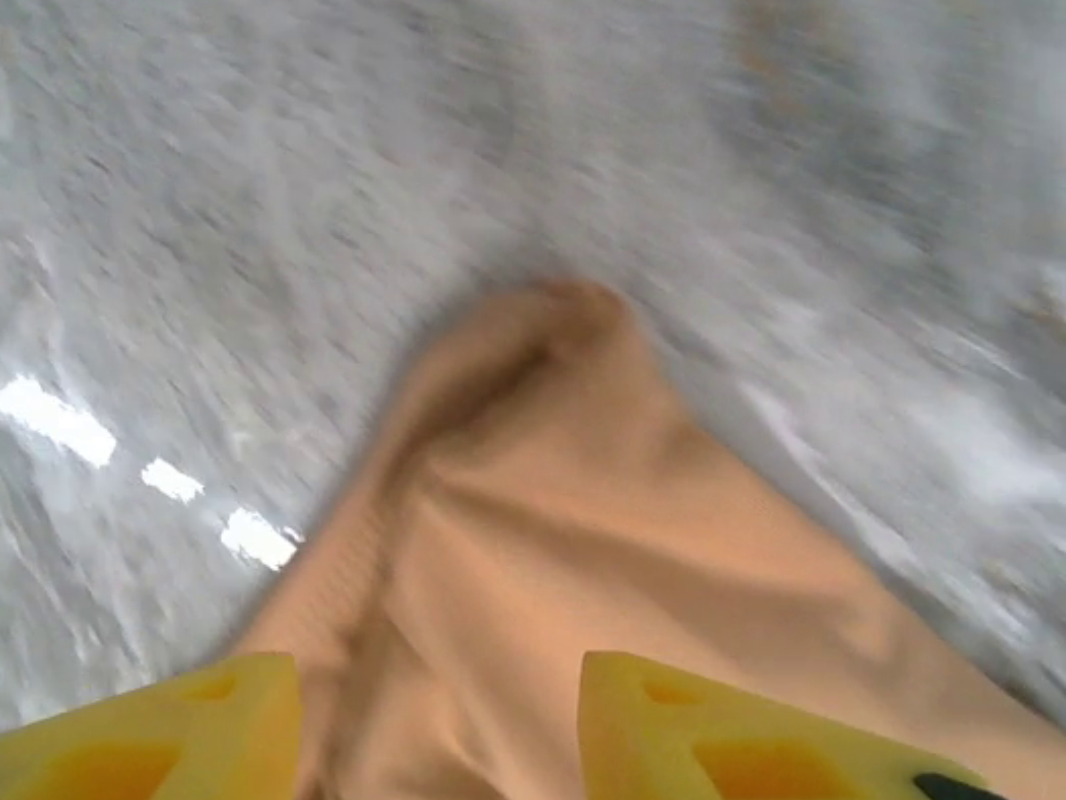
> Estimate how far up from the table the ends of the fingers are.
0.048 m.
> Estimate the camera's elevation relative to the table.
0.122 m.
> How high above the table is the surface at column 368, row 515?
0.000 m.
